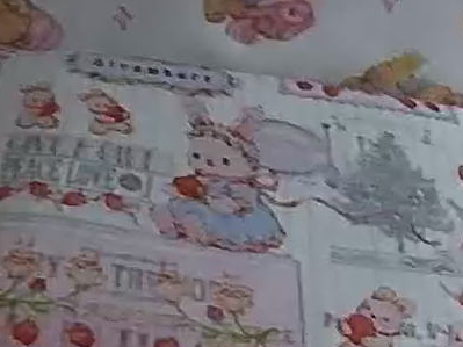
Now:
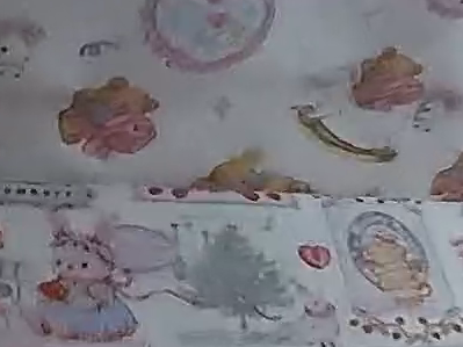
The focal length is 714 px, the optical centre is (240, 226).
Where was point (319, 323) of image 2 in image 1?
out of view
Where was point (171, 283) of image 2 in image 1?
[322, 191]
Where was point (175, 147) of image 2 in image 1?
[332, 39]
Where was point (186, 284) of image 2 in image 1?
[338, 194]
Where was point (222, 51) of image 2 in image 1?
out of view
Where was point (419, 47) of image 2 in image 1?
out of view
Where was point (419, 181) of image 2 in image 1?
out of view
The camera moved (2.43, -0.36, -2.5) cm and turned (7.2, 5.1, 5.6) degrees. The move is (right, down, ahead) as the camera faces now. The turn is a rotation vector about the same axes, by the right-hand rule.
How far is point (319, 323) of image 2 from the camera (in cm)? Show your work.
Match in image 1: out of view, so can't triangulate
Depth by eye ~ 20.4 cm
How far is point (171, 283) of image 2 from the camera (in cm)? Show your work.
Match in image 1: (322, 191)
Lens distortion: small
Without the rotation = (322, 191) rotated by (-7.2, -5.1, -5.6) degrees = (259, 276)
Disparity in x = 259 - 171 = 88 px
Pixels from centre = 259 - 240 = 19 px
Depth = (focal length * move right - pixels from centre * move ahead) / disparity = (714 * 2.43 - 19 * (-2.5)) / 88 = (1735.02 - (-47.5)) / 88 = 1782.52 / 88 = 20.3 cm
